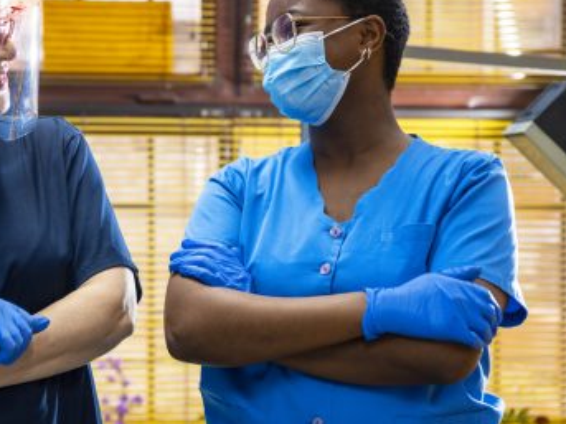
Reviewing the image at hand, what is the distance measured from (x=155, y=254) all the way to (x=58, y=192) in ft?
8.46

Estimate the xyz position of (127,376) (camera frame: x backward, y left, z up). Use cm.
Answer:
(-426, 52, -55)

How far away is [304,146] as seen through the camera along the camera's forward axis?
184cm

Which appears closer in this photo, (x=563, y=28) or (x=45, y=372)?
(x=45, y=372)

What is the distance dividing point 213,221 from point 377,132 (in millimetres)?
255

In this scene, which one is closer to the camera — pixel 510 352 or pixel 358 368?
pixel 358 368

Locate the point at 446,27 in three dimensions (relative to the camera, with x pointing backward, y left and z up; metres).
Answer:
(-4.42, -0.55, 0.63)

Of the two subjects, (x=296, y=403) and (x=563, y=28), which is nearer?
(x=296, y=403)

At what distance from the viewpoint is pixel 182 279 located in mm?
1716

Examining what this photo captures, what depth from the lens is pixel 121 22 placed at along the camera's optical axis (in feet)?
14.0

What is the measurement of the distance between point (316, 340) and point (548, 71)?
1426mm

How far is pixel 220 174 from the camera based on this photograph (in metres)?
1.84

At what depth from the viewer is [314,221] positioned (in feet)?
5.61

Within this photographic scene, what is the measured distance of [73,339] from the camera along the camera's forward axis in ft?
5.25

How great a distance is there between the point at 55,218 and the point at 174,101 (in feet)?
8.70

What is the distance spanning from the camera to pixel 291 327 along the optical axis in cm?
160

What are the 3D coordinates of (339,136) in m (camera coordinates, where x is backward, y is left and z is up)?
(-1.77, -0.08, 0.10)

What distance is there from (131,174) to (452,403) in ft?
9.07

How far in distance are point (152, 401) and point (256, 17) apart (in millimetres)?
1333

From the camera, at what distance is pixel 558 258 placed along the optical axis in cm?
440

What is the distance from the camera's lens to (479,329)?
160 centimetres
